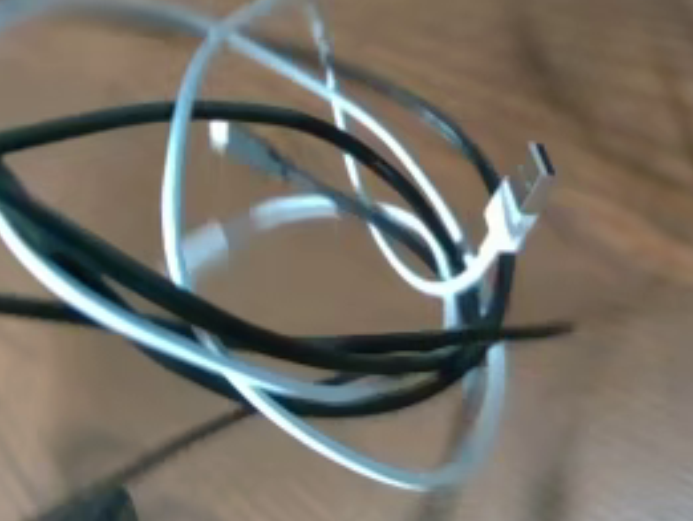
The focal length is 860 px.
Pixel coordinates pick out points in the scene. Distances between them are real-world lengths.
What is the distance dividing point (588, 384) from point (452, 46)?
174mm

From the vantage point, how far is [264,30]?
0.505 metres

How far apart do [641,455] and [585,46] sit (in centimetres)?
16.6

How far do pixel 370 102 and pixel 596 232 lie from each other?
0.150 metres

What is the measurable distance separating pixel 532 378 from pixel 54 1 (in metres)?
0.527

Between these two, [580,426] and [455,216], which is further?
[455,216]

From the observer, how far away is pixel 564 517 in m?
0.306

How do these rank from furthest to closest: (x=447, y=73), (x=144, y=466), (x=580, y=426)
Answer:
(x=144, y=466) → (x=447, y=73) → (x=580, y=426)

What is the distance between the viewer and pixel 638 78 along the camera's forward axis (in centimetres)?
32.8

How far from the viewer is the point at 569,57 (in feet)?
1.156

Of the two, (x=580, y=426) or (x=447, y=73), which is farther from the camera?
(x=447, y=73)

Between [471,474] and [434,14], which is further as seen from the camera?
[434,14]

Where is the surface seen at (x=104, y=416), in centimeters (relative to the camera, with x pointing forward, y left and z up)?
(52.1, 14.1, -9.2)

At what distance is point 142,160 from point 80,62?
0.462 ft

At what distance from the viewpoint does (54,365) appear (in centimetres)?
57.5

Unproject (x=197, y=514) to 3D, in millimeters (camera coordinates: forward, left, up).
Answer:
(444, 74, -128)

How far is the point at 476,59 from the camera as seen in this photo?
0.388m

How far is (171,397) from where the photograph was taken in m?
0.481

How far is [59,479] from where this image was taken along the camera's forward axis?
538 mm

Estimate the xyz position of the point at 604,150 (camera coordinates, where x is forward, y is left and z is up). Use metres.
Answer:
(0.331, -0.101, 0.043)

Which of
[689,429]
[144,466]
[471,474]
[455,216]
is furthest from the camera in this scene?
[144,466]

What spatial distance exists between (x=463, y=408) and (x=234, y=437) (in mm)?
140

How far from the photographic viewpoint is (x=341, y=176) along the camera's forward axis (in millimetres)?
430
